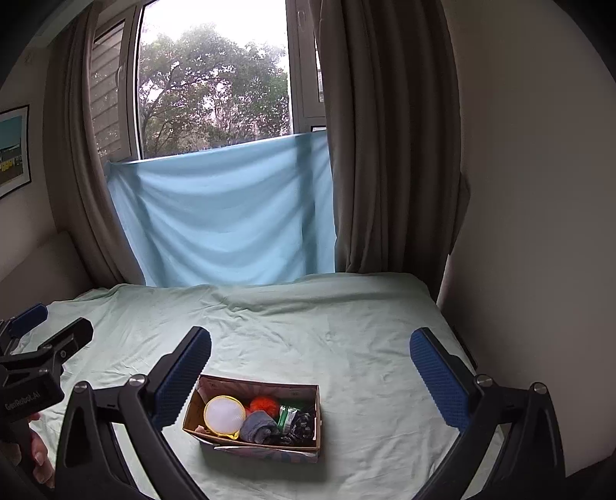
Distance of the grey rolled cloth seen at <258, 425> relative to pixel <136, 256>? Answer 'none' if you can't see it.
122.3 centimeters

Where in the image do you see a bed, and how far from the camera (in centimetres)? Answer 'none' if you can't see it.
<347, 327>, 76.1 centimeters

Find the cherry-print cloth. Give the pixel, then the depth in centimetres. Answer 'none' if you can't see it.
none

